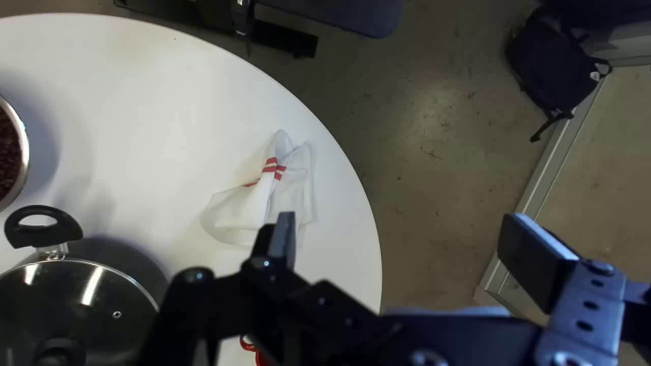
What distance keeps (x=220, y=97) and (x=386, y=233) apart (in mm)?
1006

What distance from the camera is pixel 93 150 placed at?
55.5cm

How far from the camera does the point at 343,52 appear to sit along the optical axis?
127.0 centimetres

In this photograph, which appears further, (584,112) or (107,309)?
(584,112)

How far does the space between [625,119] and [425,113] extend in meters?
0.801

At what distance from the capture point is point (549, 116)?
143.2 centimetres

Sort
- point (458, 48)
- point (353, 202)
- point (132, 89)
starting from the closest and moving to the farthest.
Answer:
point (132, 89)
point (353, 202)
point (458, 48)

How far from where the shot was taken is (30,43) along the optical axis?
0.509 meters

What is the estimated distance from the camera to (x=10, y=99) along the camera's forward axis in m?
0.520

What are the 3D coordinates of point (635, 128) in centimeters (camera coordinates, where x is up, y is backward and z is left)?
(21.8, -146.1, -120.7)

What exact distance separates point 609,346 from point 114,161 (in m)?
0.620

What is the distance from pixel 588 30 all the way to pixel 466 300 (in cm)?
109.1

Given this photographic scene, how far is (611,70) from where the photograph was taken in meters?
1.366

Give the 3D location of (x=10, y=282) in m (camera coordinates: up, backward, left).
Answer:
(-0.122, -0.465, 0.393)

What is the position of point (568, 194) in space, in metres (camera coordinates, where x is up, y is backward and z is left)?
(-0.039, -1.492, -0.965)

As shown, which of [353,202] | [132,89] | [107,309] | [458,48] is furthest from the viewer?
[458,48]

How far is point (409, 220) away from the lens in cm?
144.4

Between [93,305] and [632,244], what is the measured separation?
1.939 meters

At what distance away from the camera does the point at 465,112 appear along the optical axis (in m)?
1.386

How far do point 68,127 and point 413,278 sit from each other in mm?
1290

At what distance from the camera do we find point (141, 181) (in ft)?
1.892
